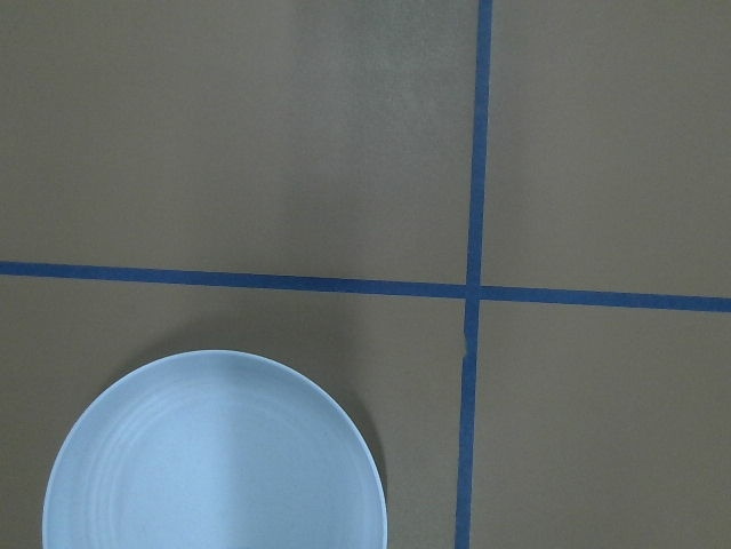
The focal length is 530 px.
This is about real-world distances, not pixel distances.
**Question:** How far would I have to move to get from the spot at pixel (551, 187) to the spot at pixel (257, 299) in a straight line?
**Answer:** Best guess: 225 mm.

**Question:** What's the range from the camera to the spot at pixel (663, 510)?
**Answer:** About 359 mm from the camera.

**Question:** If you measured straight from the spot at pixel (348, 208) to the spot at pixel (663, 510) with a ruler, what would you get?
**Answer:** Estimated: 301 mm.

